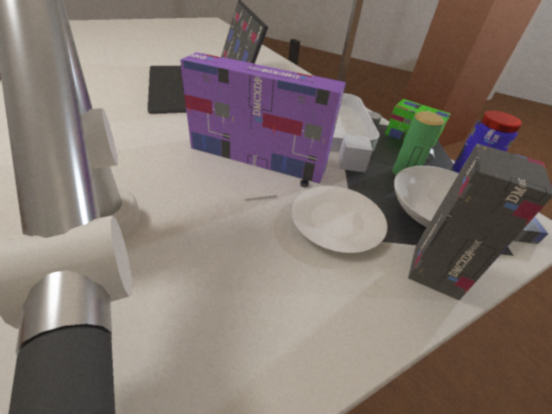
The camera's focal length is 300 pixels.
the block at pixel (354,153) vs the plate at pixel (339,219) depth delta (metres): 0.095
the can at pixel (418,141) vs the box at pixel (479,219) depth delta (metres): 0.228
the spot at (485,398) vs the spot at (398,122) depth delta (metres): 0.170
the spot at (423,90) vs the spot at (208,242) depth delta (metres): 1.418
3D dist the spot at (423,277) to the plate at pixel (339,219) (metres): 0.159
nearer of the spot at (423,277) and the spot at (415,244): spot at (423,277)
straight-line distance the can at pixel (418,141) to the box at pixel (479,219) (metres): 0.270
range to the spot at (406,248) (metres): 0.498
